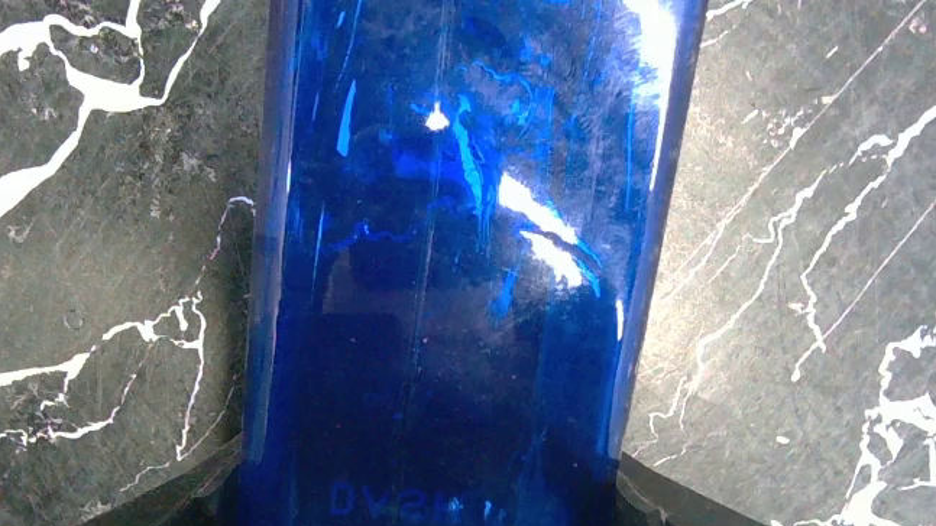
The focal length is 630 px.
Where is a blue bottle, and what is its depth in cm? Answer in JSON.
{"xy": [475, 119], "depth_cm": 9.0}
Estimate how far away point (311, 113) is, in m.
0.090
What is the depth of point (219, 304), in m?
0.146
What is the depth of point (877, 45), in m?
0.144
